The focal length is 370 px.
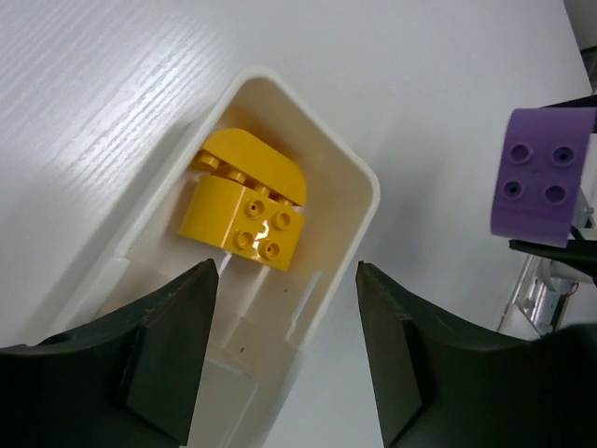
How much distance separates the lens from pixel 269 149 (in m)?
0.187

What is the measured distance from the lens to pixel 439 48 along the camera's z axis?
1.015 ft

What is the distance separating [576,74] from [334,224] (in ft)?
1.538

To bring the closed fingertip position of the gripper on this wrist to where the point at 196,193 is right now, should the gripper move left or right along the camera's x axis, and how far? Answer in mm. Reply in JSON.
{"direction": "left", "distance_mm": 44}

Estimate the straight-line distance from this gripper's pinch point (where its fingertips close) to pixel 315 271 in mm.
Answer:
50

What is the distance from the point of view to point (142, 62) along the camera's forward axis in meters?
0.180

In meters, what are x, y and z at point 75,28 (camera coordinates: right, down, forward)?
(-0.103, -0.089, 0.164)

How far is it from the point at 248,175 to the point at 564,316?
50.1 cm

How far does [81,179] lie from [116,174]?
0.049 ft

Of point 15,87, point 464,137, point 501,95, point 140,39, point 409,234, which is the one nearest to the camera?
point 15,87

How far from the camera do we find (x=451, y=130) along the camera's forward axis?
326 mm

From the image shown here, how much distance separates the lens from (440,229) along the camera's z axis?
32.5cm

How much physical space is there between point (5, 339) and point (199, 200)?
3.99 inches

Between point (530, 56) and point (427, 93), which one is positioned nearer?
point (427, 93)

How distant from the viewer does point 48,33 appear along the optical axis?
6.24 inches

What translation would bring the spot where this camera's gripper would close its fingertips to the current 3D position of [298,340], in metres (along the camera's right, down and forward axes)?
(0.005, 0.037, 0.026)

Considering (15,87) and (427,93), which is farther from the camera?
(427,93)

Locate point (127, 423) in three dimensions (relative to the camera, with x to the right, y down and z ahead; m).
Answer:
(-0.036, 0.041, 0.075)

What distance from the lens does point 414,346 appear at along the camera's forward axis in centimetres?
7.5

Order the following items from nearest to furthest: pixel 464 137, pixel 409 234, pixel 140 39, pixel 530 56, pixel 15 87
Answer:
pixel 15 87
pixel 140 39
pixel 409 234
pixel 464 137
pixel 530 56

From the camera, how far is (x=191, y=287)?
11.8cm

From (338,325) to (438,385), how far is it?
20.6cm

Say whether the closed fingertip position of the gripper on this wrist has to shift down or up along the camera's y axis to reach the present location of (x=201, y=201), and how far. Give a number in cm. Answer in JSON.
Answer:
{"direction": "up", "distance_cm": 3.0}

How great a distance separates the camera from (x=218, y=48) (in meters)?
0.201

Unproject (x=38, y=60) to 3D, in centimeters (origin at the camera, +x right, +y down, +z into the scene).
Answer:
(-11.4, -7.1, 15.7)

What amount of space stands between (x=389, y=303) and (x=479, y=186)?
0.306 metres
